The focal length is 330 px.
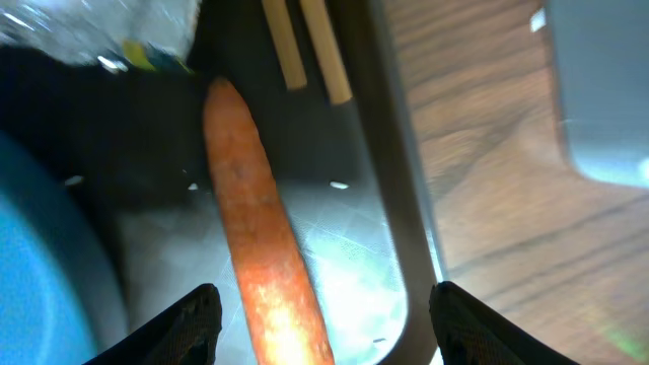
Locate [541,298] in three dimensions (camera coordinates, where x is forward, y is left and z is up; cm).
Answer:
(16.6, -10.9, -5.9)

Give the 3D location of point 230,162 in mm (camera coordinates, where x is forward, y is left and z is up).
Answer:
(105, 31, 7)

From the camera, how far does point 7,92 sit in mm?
111

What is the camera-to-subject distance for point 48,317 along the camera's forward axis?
12.3 centimetres

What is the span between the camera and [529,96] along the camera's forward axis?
141mm

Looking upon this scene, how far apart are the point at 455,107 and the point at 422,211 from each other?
4.6cm

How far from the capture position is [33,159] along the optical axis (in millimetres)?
113

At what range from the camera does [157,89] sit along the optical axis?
0.385ft

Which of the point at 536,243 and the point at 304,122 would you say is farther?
the point at 536,243

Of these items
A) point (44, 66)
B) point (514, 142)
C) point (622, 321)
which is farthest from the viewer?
point (622, 321)

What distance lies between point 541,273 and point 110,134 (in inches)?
7.89

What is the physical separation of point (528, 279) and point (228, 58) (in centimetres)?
17.0

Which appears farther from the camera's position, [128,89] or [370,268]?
[370,268]

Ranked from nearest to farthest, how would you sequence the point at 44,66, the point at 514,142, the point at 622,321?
the point at 44,66 → the point at 514,142 → the point at 622,321

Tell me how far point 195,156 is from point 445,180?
104 mm

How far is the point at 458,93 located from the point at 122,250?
0.489ft

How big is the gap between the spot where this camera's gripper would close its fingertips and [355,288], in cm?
5.4

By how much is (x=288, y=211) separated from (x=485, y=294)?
106 mm

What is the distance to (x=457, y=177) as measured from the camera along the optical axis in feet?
0.474

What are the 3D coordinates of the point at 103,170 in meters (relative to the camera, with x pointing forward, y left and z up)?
(0.121, 0.082, 0.005)

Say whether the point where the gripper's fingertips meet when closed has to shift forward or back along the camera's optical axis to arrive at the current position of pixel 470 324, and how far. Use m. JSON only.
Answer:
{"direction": "back", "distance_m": 0.023}

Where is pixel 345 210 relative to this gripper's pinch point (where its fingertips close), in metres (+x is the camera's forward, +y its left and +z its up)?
(0.042, -0.009, 0.022)

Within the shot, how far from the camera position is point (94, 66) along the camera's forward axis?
113 mm

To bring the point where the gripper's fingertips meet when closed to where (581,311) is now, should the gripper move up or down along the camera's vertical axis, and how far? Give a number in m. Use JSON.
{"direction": "down", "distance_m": 0.034}

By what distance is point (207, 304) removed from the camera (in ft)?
0.279

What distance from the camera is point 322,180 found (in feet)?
0.438
